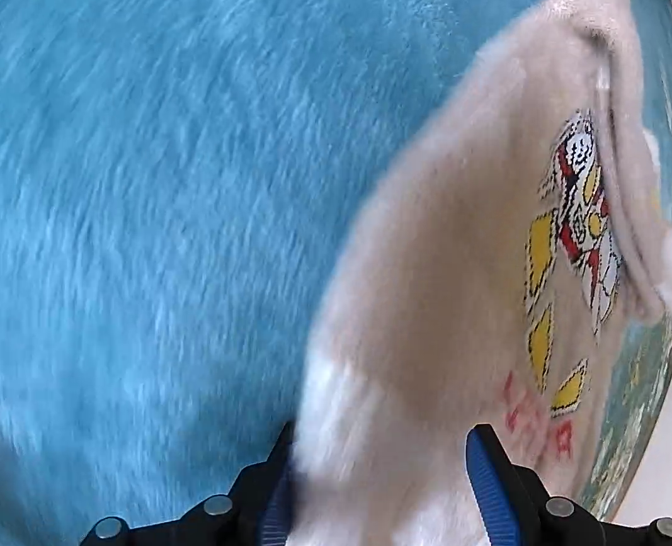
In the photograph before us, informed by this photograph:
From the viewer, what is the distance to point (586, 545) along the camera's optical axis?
49 mm

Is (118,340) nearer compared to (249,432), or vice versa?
(118,340)

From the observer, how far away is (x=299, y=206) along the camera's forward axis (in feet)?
0.396

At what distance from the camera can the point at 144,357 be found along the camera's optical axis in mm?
96

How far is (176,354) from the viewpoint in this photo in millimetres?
102

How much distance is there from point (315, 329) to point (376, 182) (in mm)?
56

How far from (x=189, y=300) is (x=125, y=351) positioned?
0.023m

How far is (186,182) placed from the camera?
3.87 inches

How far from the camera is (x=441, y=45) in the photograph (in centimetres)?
14.7

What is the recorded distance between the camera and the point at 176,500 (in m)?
0.103

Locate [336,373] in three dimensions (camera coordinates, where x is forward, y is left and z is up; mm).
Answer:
(123, 0, -32)

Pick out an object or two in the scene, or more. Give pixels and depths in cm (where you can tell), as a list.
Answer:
- blue carpet [95, 202]: 8.4 cm
- fuzzy pale pink sweater [441, 290]

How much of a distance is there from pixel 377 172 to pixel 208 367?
0.284ft

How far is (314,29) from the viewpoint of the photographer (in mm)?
112

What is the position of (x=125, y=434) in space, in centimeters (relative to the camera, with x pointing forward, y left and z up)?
(9.3, 6.2, -4.3)

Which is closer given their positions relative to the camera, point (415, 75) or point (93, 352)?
point (93, 352)

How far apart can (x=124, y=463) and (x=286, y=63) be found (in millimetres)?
130

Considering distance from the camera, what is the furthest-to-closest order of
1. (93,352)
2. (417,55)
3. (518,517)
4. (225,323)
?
(417,55) > (225,323) > (93,352) > (518,517)
